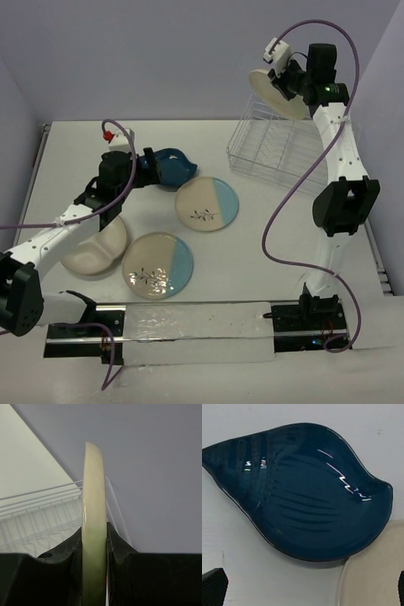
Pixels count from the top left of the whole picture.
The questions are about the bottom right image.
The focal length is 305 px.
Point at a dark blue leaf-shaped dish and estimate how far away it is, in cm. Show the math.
Pixel: (301, 490)
Edges: (250, 434), (363, 548)
Size in the image = √((363 - 250)² + (548 - 434)²) = 161 px
Real size ≈ 17.4 cm
Depth = focal length × real size / size in the image = 305 × 17.4 / 161 = 33.0 cm
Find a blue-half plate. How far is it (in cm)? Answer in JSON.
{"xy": [382, 597], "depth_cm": 34.8}
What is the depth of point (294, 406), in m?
0.39
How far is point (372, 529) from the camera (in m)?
0.34
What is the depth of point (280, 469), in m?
0.34
